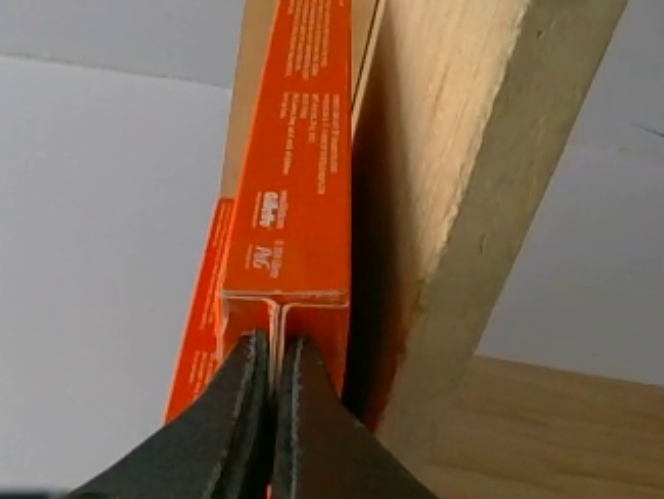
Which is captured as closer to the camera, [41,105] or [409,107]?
[409,107]

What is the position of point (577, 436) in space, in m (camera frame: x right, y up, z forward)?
(0.124, -0.094, 0.408)

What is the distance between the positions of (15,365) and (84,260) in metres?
0.082

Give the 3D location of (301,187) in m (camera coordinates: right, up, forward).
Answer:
(-0.006, 0.013, 0.167)

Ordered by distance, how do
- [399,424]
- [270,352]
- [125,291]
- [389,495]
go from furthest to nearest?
[125,291] → [399,424] → [270,352] → [389,495]

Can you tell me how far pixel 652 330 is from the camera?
23.35 inches

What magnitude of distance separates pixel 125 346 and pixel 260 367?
16.90 inches

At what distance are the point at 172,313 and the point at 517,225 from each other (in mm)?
427

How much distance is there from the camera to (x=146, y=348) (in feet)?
1.739

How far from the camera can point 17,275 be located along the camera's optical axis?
1.749 ft

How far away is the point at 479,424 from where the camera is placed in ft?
1.311

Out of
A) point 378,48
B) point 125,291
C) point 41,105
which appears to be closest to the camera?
point 378,48

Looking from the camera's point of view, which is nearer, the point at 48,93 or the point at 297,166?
the point at 297,166

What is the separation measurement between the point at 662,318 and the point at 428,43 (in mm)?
486

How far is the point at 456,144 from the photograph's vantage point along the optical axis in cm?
14.2

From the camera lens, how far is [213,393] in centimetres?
10.8

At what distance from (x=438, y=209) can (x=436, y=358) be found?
32 mm

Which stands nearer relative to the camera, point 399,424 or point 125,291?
point 399,424

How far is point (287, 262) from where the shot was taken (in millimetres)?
145

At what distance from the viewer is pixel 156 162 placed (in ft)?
1.892

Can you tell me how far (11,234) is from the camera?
1.778 feet

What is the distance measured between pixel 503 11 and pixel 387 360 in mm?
78

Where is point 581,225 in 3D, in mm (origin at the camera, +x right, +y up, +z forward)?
(189, 18, 613)
